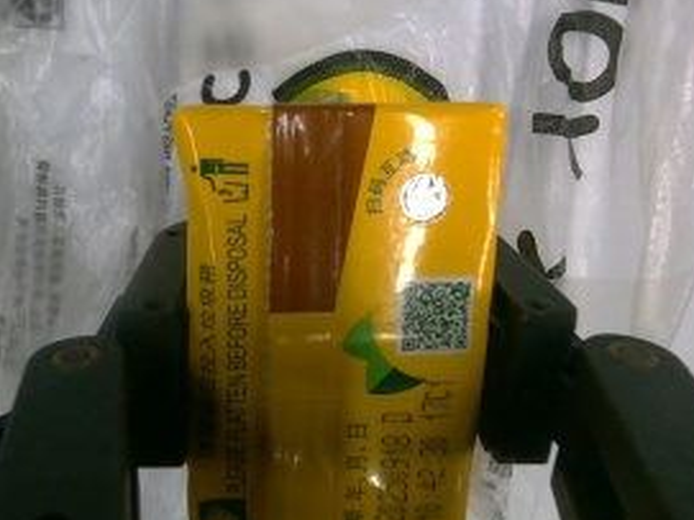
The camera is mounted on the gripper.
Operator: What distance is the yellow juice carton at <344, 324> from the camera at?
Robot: 7.3 cm
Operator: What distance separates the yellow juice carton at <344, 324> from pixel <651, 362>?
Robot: 3.8 cm
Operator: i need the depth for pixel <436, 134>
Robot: 7.0 cm
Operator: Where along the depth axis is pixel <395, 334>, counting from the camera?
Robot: 7.4 cm
